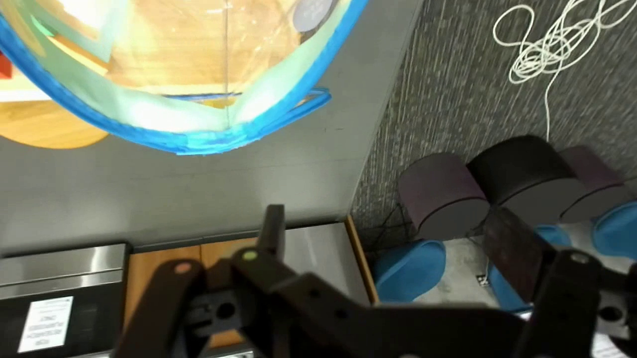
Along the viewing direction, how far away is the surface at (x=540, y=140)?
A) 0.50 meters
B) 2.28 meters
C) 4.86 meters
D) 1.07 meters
B
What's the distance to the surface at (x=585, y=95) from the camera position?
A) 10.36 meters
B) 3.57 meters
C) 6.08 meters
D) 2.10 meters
D
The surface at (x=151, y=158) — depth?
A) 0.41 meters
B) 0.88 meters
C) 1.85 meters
C
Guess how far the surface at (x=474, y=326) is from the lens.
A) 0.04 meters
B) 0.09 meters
B
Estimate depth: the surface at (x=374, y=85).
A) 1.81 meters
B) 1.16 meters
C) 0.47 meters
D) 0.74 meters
A
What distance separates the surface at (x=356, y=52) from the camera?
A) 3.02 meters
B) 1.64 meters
B
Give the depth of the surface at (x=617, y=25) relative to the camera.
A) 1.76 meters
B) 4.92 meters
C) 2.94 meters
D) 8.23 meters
A
